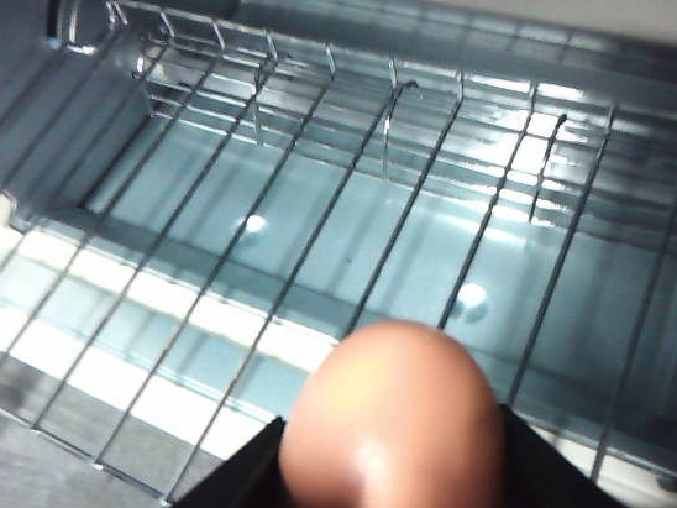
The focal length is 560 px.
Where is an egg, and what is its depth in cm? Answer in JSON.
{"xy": [393, 439], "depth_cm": 8.9}
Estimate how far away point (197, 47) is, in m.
0.275
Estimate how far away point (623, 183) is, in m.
0.241
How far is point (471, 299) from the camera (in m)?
0.227
